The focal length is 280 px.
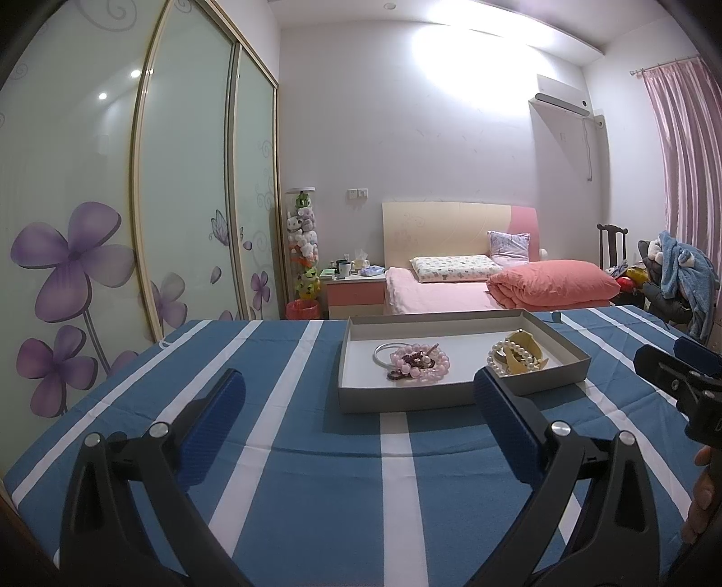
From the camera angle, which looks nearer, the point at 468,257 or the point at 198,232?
the point at 198,232

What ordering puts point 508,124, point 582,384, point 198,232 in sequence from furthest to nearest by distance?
1. point 508,124
2. point 198,232
3. point 582,384

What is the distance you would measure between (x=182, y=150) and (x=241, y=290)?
0.891 metres

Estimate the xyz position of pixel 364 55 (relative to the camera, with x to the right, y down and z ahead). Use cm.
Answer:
(4.1, -219.8, 185.4)

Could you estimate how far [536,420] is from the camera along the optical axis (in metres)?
0.067

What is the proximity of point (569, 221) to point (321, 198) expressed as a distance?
8.120 ft

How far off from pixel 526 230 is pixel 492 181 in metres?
0.543

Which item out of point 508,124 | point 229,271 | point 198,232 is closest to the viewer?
point 198,232

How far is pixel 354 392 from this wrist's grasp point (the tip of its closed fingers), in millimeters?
151

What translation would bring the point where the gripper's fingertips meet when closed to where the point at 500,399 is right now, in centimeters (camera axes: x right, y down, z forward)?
(4.9, 0.2, -4.8)

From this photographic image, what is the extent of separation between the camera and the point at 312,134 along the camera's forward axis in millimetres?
2092

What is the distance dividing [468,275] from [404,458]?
1821 mm

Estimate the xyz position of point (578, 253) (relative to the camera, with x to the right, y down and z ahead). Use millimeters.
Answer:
(2314, -425, 2245)

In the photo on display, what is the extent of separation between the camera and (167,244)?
90.5cm

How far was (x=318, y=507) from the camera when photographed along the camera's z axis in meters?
0.163

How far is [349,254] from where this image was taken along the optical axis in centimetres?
235.7

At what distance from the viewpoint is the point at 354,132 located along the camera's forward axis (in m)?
2.083

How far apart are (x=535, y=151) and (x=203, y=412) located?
9.774 ft

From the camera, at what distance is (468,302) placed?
1484 mm

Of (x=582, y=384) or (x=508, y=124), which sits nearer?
(x=582, y=384)

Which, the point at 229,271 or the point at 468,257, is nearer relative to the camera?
the point at 229,271

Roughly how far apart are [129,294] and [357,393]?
840 millimetres

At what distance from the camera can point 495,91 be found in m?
1.886

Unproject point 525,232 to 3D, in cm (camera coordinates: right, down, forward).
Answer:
(149.8, -56.0, 215.3)

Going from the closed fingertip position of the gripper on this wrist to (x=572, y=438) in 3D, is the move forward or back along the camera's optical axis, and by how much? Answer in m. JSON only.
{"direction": "back", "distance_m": 0.077}

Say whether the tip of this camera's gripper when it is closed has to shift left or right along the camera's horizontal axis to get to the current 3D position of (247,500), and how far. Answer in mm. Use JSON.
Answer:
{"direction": "left", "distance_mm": 90}

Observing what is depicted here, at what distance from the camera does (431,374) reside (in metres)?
0.337
